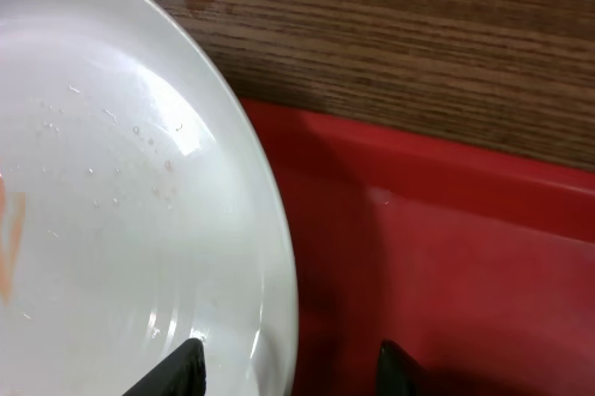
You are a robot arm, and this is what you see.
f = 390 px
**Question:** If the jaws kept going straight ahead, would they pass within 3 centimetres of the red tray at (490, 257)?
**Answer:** No

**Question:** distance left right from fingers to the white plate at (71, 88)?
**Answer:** 6.9 centimetres left

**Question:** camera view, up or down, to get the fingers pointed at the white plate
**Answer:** Up

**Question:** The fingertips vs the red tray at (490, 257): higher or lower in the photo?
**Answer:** Lower

